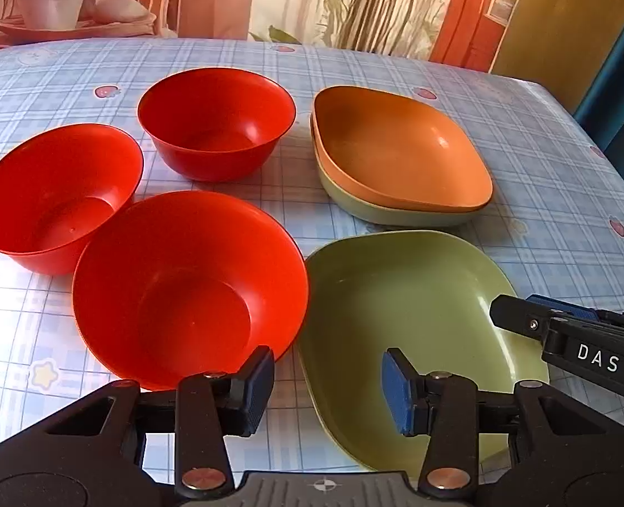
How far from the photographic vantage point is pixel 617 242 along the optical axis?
1.175 ft

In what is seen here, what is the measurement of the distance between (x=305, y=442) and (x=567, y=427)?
0.497ft

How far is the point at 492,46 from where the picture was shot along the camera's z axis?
1.839 ft

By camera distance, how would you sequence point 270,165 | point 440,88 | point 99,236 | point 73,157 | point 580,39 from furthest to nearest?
point 580,39 > point 440,88 > point 270,165 > point 73,157 > point 99,236

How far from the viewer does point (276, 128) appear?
0.310 m

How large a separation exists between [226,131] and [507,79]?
1.581 ft

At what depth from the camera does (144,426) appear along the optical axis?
8.6 centimetres

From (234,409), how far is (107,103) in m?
0.359

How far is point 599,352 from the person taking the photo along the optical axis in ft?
0.470

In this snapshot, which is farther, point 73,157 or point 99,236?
point 73,157

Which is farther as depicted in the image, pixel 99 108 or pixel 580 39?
pixel 580 39

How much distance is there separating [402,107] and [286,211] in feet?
0.520

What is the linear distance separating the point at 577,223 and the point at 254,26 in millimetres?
514

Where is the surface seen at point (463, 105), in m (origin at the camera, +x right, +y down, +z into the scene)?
(0.183, -0.180, 0.462)

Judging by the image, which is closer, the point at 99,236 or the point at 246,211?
the point at 99,236

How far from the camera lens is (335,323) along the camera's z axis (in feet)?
0.784

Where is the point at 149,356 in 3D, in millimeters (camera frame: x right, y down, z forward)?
(-86, 54, 204)

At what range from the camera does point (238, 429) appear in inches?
3.68

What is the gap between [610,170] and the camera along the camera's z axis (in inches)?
17.83

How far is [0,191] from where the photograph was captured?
215mm

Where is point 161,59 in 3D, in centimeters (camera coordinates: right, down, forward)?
(-17.2, -21.9, 41.5)

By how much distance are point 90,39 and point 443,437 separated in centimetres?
57.9

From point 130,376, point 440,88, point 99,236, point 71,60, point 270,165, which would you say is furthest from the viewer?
point 440,88
